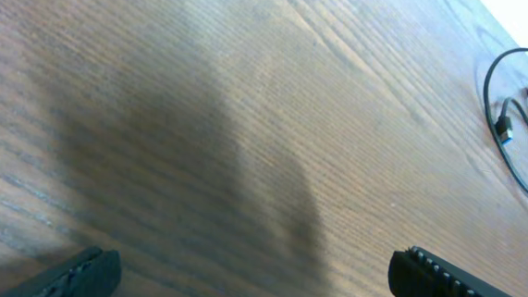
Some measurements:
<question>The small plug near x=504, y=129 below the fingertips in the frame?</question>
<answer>No.</answer>
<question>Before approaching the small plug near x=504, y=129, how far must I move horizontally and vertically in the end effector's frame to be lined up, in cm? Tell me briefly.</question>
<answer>It's 26.0 cm right and 3.7 cm down.</answer>
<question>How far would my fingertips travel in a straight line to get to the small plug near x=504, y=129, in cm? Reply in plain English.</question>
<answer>Distance from the fingertips to the small plug near x=504, y=129: 34.4 cm.</answer>
